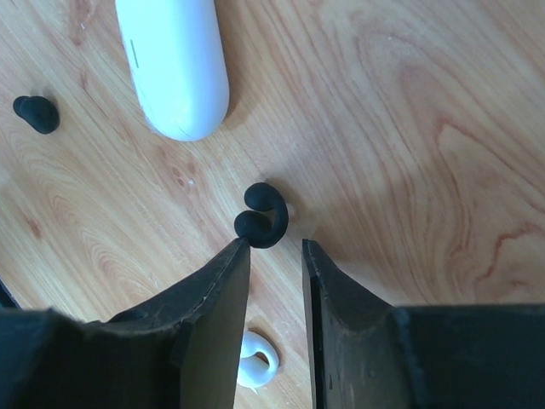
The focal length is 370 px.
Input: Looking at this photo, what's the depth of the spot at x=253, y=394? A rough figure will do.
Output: 8 in.
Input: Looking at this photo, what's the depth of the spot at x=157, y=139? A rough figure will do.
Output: 7 in.
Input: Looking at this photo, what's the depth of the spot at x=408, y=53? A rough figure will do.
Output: 4 in.
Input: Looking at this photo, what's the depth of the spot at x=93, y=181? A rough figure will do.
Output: 9 in.
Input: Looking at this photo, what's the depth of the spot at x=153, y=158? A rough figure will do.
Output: 7 in.
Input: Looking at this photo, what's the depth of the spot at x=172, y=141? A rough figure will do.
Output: 7 in.
